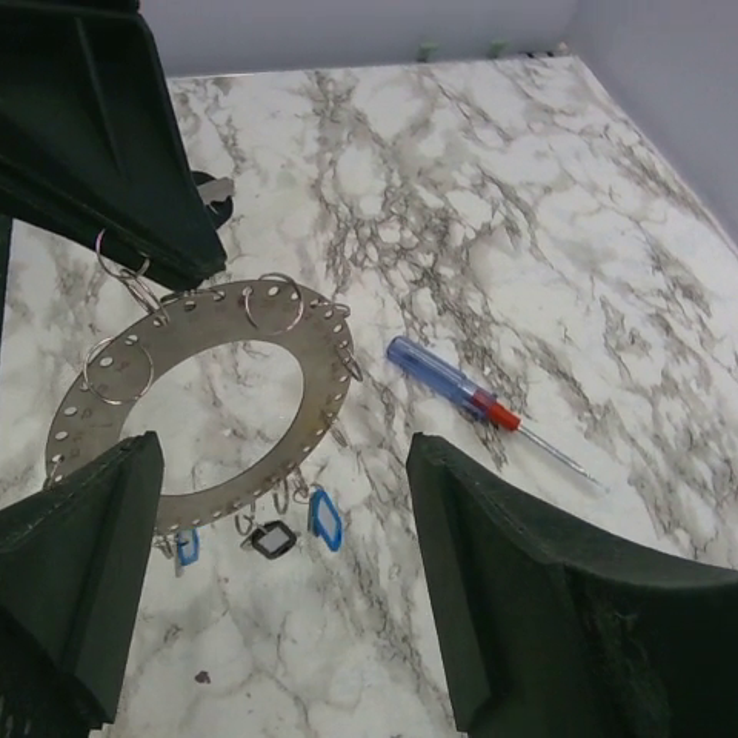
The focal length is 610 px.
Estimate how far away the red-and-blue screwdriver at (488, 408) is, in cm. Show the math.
Actual size: about 19.2 cm
Edges: (392, 343), (600, 485)
Apparent size = sqrt((600 - 392)^2 + (485 - 343)^2) = 252 px
Distance from the camera = focal length * actual size / apparent size = 610 * 19.2 / 252 = 46.5 cm
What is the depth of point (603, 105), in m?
0.74
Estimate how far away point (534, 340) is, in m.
0.53
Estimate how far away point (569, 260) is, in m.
0.59
